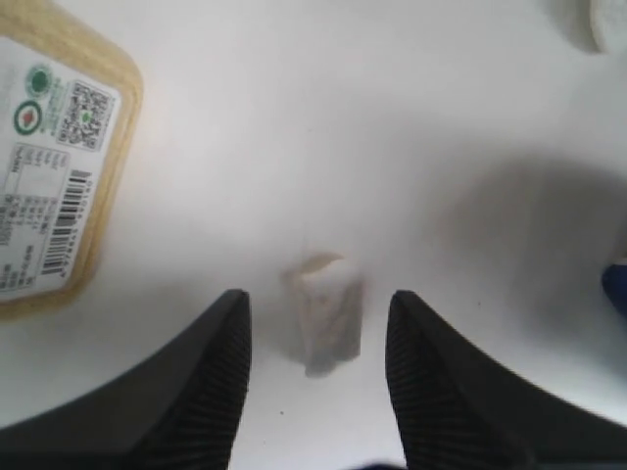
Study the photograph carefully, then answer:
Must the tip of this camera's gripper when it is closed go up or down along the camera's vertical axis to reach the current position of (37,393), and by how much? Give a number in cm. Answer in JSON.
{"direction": "down", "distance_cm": 2.5}

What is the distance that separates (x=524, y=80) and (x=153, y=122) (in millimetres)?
114

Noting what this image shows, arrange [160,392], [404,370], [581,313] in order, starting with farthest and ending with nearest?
[581,313]
[404,370]
[160,392]

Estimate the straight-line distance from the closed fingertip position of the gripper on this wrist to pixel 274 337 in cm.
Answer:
3.3

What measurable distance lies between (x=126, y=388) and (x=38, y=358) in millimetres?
111

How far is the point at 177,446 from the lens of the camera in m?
0.062

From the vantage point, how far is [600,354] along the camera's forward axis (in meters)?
0.136

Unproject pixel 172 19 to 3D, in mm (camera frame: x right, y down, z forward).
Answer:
(-45, -63, 156)

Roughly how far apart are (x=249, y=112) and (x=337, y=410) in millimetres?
96

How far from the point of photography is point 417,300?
0.364 ft

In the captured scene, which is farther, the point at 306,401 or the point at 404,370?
the point at 306,401

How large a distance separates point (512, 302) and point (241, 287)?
0.265 ft

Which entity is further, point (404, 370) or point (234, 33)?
point (234, 33)

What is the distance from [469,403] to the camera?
0.068 m

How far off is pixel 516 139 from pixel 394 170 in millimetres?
36

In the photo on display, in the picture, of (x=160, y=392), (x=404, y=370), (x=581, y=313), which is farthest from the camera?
(x=581, y=313)

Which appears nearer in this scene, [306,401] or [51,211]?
[51,211]

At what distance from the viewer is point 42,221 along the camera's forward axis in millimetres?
119

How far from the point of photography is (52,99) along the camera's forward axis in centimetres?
11.1

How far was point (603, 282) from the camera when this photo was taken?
136 mm

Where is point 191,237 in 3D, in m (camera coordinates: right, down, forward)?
(-0.039, 0.007, 0.154)

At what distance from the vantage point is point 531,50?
14.1cm

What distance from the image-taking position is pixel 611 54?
0.138 meters

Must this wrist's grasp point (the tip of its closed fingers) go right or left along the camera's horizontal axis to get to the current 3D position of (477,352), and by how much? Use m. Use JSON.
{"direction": "right", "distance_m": 0.028}

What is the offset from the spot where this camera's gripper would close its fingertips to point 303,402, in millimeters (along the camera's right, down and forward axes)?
(-5, 24, 28)

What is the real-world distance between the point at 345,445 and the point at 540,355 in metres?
0.062

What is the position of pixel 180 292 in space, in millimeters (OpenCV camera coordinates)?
(-42, 25, 154)
